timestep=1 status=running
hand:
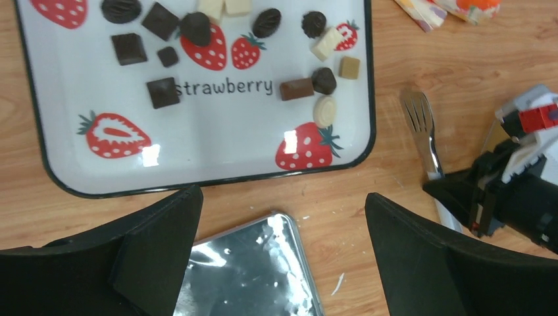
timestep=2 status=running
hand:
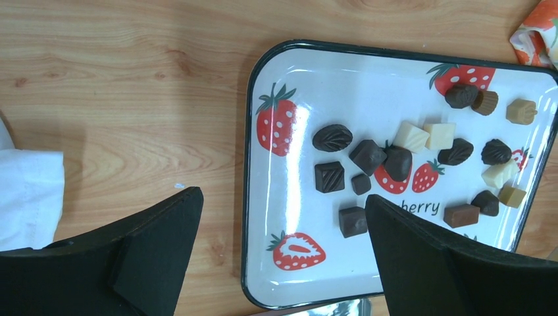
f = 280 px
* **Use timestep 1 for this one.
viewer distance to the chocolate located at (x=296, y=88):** 317 millimeters
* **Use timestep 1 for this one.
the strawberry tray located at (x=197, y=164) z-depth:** 314 millimeters
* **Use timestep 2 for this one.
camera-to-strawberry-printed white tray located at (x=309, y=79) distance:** 250 millimeters
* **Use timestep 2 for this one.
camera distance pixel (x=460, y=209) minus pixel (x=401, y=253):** 226 millimeters
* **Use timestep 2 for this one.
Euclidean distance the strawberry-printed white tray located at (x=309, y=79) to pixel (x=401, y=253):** 182 millimeters
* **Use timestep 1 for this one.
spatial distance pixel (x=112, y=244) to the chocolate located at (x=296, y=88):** 270 millimeters
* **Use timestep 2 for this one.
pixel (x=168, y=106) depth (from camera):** 233 millimeters
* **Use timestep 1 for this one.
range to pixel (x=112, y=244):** 75 millimeters
